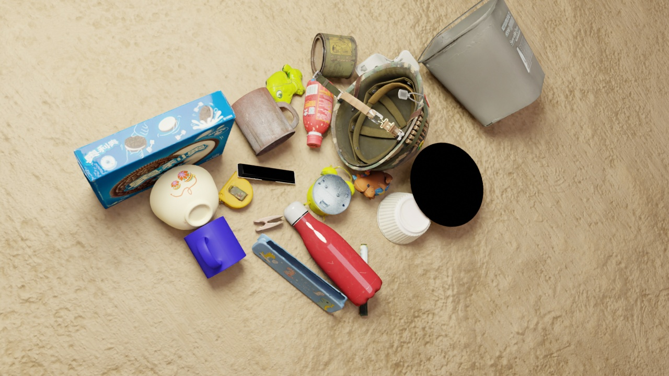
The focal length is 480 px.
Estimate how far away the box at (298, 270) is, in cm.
91.3
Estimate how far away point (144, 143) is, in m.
0.772
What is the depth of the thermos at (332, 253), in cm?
94.1
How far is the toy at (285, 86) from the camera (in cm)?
99.4
